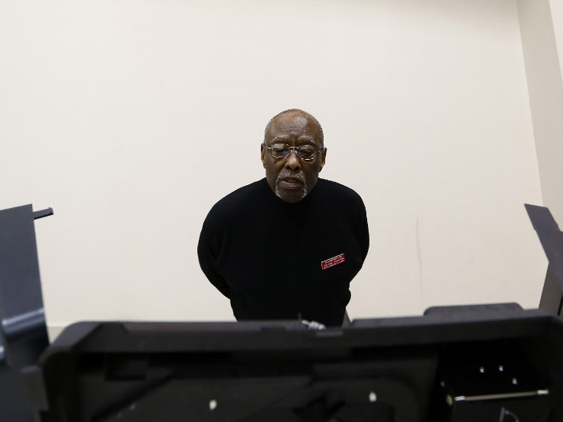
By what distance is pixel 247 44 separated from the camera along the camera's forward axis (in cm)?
235

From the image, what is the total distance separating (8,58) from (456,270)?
98.1 inches

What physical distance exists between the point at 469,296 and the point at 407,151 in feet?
2.77

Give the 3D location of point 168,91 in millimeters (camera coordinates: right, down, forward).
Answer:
(-573, -608, 2223)

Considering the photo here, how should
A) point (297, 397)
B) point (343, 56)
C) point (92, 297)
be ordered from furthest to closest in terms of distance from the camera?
point (343, 56), point (92, 297), point (297, 397)

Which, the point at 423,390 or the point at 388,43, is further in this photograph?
the point at 388,43

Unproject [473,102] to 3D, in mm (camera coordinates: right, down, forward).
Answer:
(1114, -633, 2531)

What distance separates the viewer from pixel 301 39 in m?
2.42

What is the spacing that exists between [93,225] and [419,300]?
167 centimetres

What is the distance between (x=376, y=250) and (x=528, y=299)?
902 millimetres

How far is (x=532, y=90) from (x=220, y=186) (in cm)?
192

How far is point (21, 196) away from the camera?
2026 millimetres

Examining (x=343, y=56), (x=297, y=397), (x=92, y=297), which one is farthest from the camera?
(x=343, y=56)

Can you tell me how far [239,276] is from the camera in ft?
4.32

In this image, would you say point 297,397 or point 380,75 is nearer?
point 297,397

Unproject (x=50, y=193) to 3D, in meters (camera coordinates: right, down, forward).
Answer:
(-1.08, -0.08, 2.05)

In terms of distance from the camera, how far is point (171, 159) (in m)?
2.17

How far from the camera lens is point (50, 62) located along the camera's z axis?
215 cm

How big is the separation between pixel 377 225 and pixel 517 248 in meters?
0.82

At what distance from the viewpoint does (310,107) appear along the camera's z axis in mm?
2352

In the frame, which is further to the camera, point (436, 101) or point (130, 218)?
point (436, 101)

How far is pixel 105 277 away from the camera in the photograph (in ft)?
6.69

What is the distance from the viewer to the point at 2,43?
2117mm
